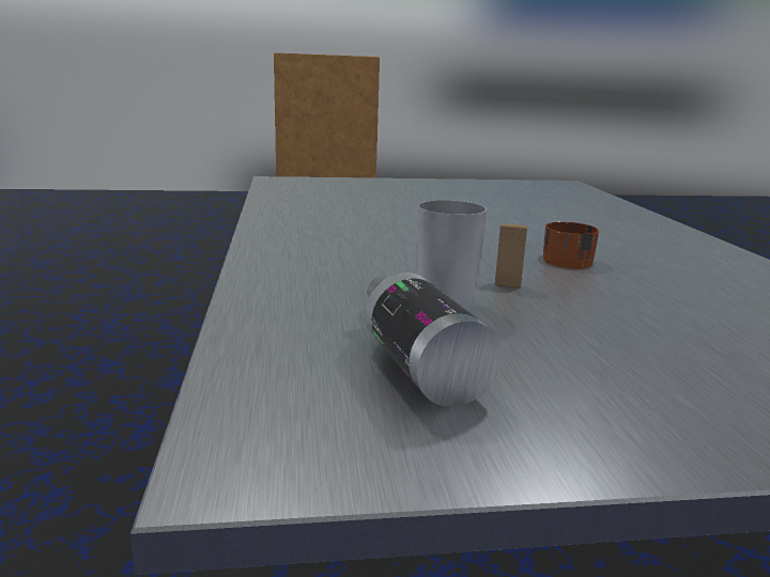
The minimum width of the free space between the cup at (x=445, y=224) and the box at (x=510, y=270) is 2.2 inches.
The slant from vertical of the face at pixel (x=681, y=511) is 0 degrees.
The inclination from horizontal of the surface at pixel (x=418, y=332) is 52 degrees.
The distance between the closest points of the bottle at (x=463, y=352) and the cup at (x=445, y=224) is 1.7 inches.
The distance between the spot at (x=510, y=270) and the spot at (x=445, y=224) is 5.7 inches.
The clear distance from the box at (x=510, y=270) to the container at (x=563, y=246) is 3.8 inches.
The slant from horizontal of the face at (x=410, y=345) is 72 degrees.
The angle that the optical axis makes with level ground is 19 degrees.
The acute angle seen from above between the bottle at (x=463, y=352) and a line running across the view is 70 degrees.
